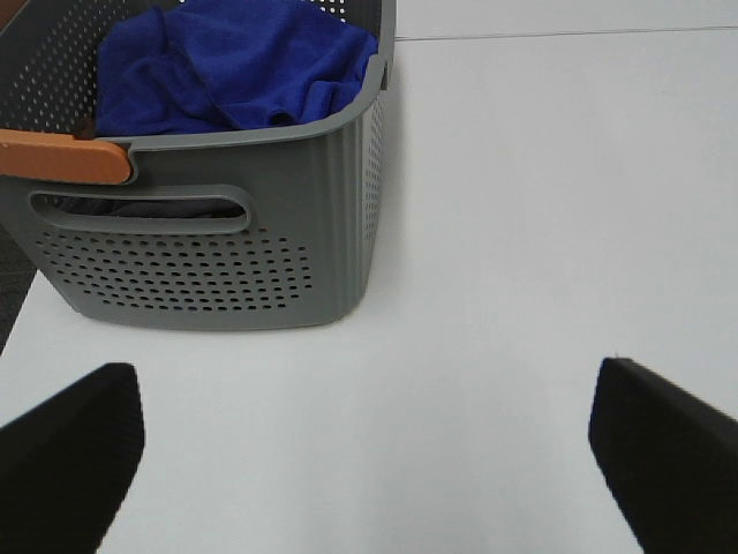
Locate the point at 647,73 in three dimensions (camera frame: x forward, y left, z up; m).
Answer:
(0.633, -0.309, 0.197)

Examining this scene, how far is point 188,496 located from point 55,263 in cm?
17.0

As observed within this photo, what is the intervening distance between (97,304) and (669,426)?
0.392 metres

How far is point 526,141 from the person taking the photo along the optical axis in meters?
0.563

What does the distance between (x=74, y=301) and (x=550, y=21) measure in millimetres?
620

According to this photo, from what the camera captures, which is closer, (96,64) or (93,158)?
(93,158)

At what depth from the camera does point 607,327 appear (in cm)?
41.9

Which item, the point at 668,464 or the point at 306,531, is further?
the point at 306,531

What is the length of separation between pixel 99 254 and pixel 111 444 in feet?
0.895

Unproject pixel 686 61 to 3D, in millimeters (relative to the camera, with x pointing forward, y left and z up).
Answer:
(647, -360, 214)

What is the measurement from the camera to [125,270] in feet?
1.191

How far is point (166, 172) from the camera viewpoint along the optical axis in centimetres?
28.7

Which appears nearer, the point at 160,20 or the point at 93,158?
the point at 93,158

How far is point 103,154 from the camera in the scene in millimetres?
271

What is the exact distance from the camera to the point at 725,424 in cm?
9.0

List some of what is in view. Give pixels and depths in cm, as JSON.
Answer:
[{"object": "grey perforated basket", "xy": [219, 248], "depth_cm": 33.9}, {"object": "towel", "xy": [238, 64], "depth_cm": 51.4}]

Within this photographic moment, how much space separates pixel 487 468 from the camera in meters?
0.355

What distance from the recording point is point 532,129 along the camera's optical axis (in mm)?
573
